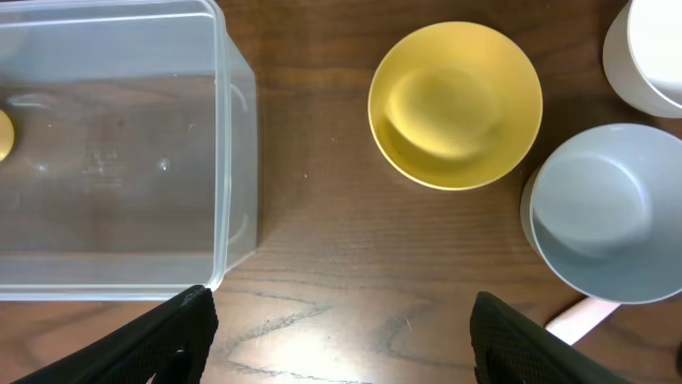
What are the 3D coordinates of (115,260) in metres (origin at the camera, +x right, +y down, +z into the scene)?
(-0.199, 0.063, 0.306)

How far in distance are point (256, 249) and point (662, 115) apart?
0.337m

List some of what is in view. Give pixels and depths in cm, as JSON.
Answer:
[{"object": "yellow bowl", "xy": [457, 102], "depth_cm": 28.3}, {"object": "grey-blue bowl", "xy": [602, 214], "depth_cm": 26.9}, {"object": "container", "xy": [226, 128], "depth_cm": 20.8}, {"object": "white bowl", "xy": [650, 53], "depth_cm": 27.1}]

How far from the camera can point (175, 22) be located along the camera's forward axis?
231 mm

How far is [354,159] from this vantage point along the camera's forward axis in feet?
0.953

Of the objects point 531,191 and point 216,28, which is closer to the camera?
point 216,28

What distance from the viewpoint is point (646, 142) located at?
237 mm

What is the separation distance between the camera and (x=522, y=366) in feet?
0.227

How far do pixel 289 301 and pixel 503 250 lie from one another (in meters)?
0.180

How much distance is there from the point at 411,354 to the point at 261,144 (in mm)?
215

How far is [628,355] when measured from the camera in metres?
0.265

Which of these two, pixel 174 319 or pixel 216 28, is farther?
pixel 216 28

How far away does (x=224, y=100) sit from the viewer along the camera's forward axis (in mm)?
208

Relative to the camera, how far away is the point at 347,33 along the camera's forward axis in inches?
11.62

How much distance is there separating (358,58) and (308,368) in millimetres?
264

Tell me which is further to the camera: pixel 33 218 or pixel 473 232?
pixel 33 218

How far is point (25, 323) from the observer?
0.313 m

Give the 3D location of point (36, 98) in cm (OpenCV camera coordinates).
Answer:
(-28.0, -8.5, 31.9)
